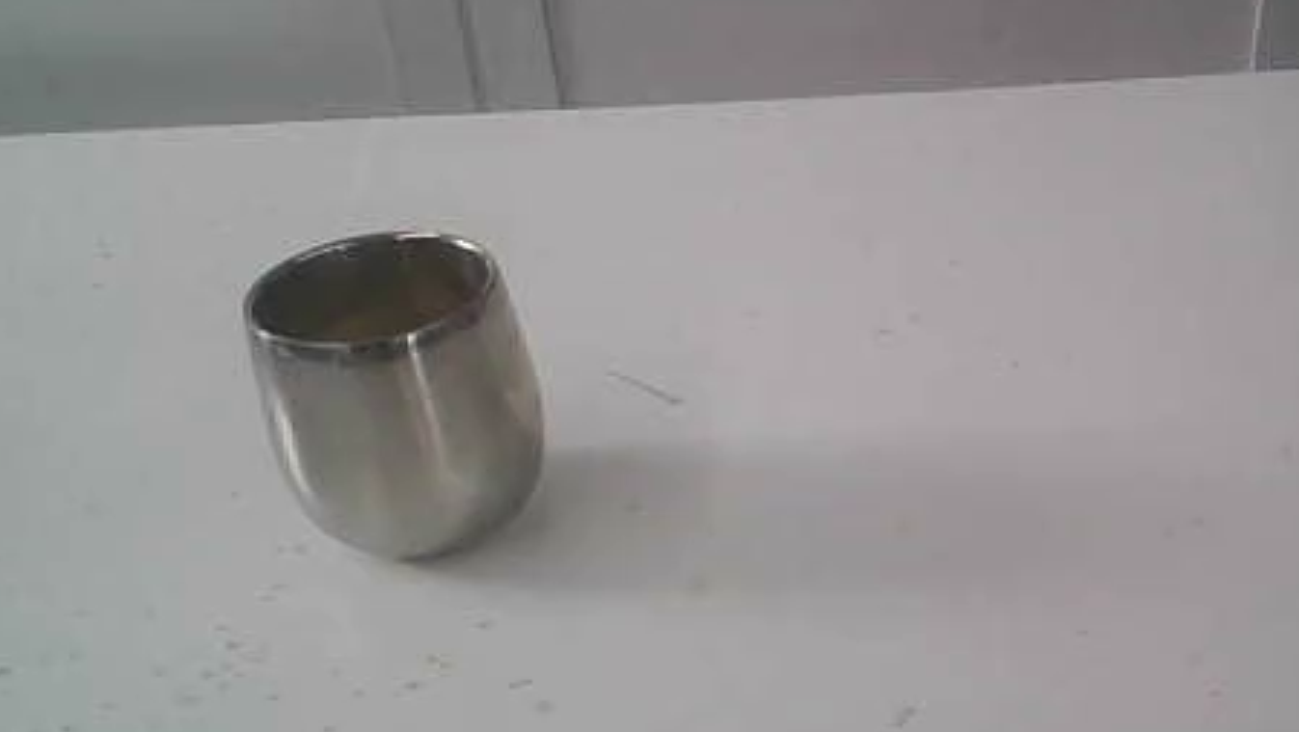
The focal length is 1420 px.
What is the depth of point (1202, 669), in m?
0.37
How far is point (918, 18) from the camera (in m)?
1.10
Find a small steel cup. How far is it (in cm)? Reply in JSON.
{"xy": [392, 366], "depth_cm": 37.0}
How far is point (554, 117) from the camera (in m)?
0.72
